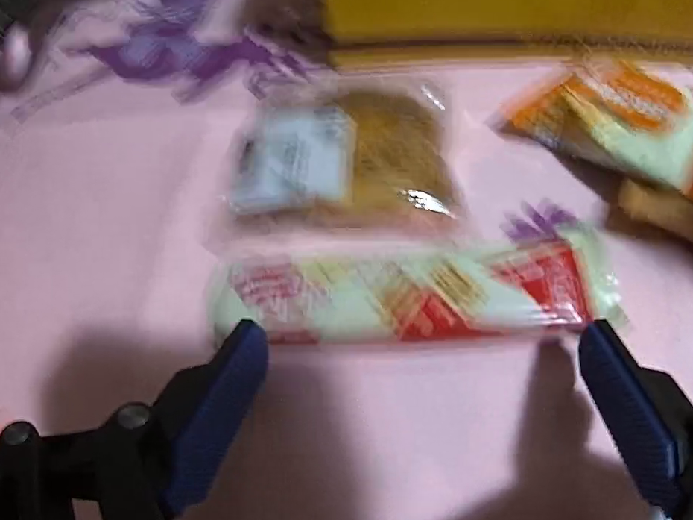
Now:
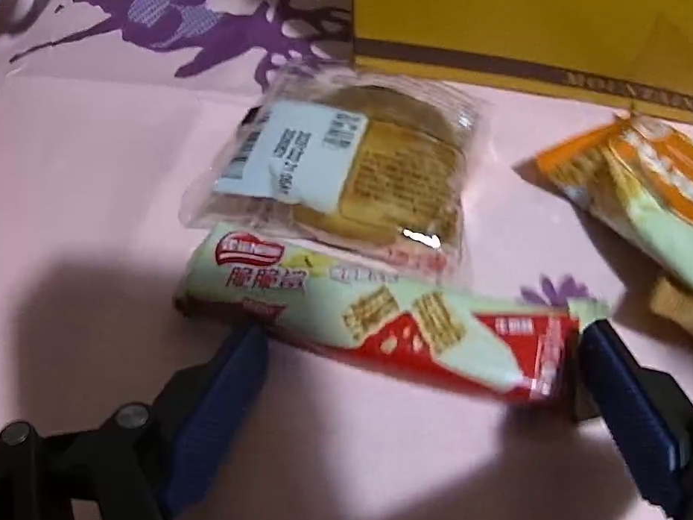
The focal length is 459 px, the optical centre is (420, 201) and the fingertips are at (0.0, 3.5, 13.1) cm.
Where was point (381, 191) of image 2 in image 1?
[382, 174]
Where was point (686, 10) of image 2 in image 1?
out of view
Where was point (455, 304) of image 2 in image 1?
[466, 265]
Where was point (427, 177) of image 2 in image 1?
[417, 152]
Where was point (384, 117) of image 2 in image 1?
[367, 114]
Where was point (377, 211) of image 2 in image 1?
[382, 190]
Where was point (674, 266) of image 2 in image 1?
[650, 176]
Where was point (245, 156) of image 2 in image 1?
[254, 171]
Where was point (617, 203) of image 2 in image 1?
[589, 138]
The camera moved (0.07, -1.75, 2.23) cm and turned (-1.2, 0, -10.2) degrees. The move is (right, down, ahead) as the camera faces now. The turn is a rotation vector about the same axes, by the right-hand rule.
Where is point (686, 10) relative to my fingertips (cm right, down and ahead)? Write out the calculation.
Same point in image 1: out of view, so can't triangulate
Estimated depth ≈ 14.2 cm
Right of the camera ≈ 10.1 cm
Down from the camera ≈ -7.2 cm
From the fingertips = (right, down, depth) − fingertips = (10.1, -7.2, 14.2) − (0.0, 3.5, 13.1) = (10.1, -10.7, 1.1) cm
Between the fingers? no
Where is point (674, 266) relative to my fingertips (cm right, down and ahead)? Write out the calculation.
Same point in image 1: (650, 176)
Lens distortion: too large to triangulate
Estimated depth ≈ 12.3 cm
Right of the camera ≈ 7.7 cm
Down from the camera ≈ 2.0 cm
From the fingertips = (right, down, depth) − fingertips = (7.7, 2.0, 12.3) − (0.0, 3.5, 13.1) = (7.7, -1.5, -0.8) cm
Between the fingers? no
